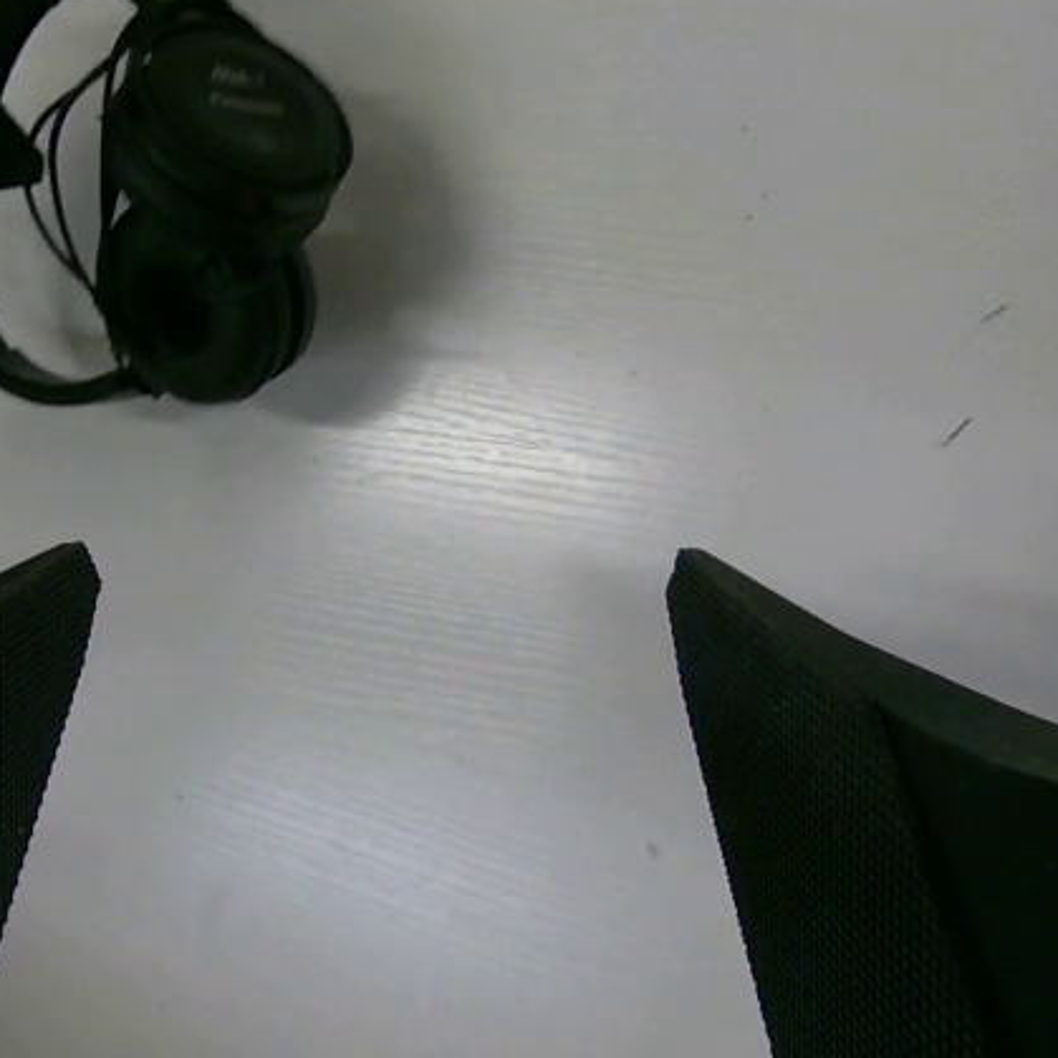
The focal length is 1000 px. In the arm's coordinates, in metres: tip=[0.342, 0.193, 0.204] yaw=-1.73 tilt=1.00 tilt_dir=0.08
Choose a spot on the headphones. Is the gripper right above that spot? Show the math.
Headphones: pixel (228, 147)
Spot straight below the gripper: (606, 550)
Error right in the picture ≈ -0.080 m
Error up in the picture ≈ 0.109 m
Picture right, in the arm's axes = (cos(yaw), sin(yaw)) = (cos(-1.73), sin(-1.73)) = (-0.159, -0.987)
Picture up, in the arm's axes = (-sin(yaw), cos(yaw)) = (0.987, -0.159)
Move = error right × picture right + error up × picture up = -0.080 × (-0.159, -0.987) + 0.109 × (0.987, -0.159) = (0.120, 0.062) m
Target = tip + move = (0.342, 0.193) + (0.120, 0.062) = (0.462, 0.255) m
Distance to move = √(0.120² + 0.062²) = 0.135 m
Lined up (within 0.02 m)? 0.135 ≥ 0.02, so no
